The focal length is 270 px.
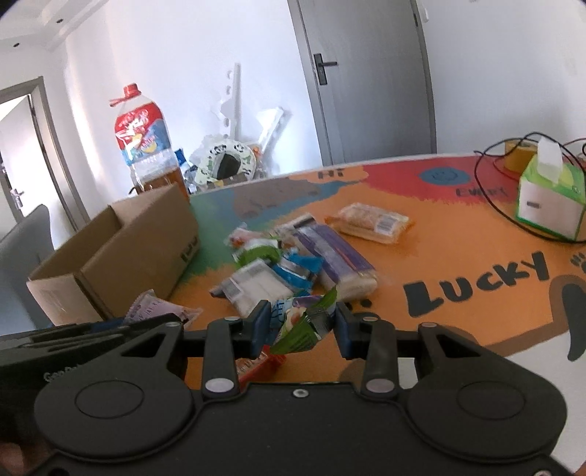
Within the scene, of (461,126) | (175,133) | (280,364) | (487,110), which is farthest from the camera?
(175,133)

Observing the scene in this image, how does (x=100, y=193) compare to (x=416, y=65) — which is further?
(x=100, y=193)

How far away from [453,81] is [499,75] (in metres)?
0.516

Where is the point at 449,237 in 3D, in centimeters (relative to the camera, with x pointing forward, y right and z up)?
(28.6, 17.4, 0.4)

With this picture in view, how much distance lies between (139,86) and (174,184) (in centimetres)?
214.6

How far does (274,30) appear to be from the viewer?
1.467m

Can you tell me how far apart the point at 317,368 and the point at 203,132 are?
6.911ft

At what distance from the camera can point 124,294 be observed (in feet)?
0.717

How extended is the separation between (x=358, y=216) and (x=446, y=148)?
67.57 inches

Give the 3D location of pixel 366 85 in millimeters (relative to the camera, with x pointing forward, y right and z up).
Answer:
(1647, 460, 1085)

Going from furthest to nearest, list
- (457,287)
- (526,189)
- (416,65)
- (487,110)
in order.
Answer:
(416,65)
(487,110)
(526,189)
(457,287)

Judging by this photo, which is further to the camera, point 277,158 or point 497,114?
point 277,158

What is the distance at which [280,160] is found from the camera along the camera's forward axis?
6.571 feet

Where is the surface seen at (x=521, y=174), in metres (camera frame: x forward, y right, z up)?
(0.384, 0.421, 0.127)

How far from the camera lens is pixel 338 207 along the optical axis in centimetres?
40.6

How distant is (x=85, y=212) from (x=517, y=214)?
3.216m

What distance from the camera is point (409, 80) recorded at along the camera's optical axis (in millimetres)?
1584

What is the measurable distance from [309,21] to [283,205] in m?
1.732

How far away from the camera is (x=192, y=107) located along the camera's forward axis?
5.890 feet

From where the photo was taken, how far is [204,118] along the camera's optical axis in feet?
6.054

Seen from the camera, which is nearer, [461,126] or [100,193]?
[461,126]

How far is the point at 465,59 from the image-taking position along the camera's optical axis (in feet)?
3.231

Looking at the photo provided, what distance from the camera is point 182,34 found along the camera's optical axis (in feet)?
4.828
